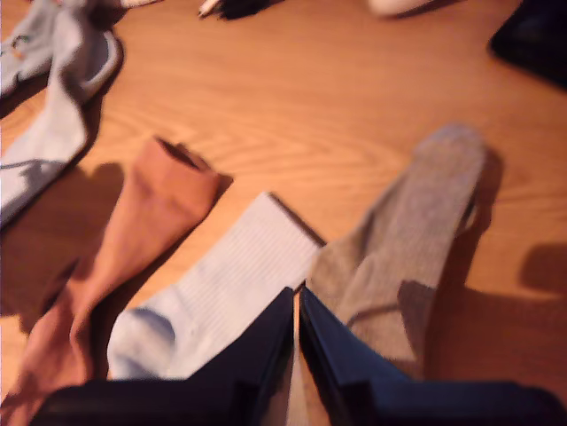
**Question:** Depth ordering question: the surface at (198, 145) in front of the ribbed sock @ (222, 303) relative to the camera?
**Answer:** No.

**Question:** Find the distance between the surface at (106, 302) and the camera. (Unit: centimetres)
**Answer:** I'd estimate 30.5 cm.

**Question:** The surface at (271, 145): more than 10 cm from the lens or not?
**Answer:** Yes.

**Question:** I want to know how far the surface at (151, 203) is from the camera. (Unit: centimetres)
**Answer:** Close to 29.9 cm.

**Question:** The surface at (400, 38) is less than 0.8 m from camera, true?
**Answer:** Yes.

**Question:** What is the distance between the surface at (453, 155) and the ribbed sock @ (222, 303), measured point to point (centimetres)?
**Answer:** My estimate is 17.5 cm.

